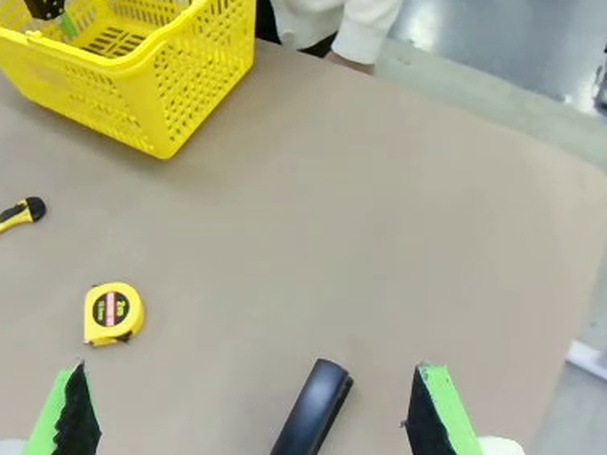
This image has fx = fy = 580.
Between point [449, 50] and point [594, 454], the nearer to the camera turns out to be point [594, 454].
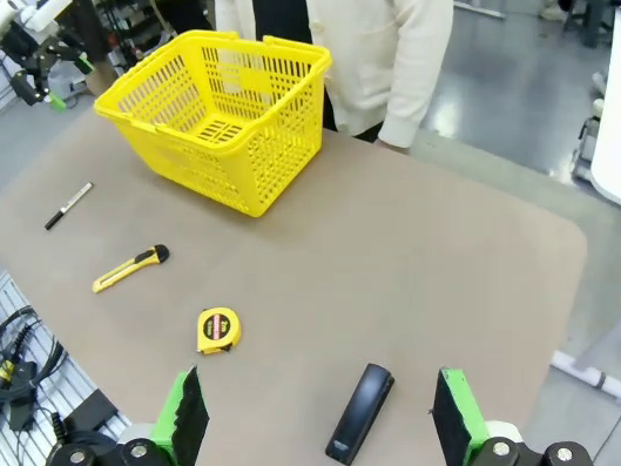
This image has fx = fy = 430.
Between point [78, 399] and point [453, 53], the nearer to the camera turns out to be point [78, 399].
